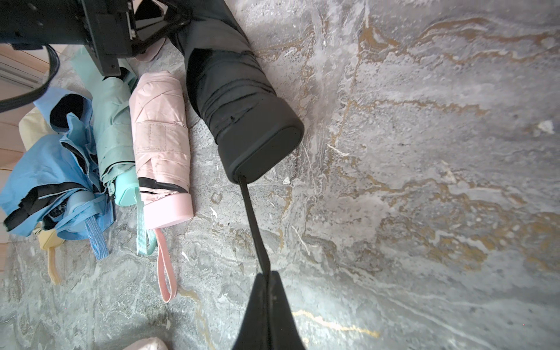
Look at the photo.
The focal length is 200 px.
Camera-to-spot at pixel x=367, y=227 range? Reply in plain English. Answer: The depth is 13.2 cm.
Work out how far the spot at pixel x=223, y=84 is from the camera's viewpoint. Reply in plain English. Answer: I'd estimate 16.3 cm.
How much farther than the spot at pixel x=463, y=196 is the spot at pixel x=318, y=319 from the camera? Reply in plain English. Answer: 2.5 cm farther.
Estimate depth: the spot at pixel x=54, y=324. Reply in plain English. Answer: The spot at pixel x=54, y=324 sits about 31.5 cm away.
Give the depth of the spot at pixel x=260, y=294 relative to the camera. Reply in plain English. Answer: 7.8 cm or so.
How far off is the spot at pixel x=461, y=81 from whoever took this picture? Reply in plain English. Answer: It's 12.1 cm away.
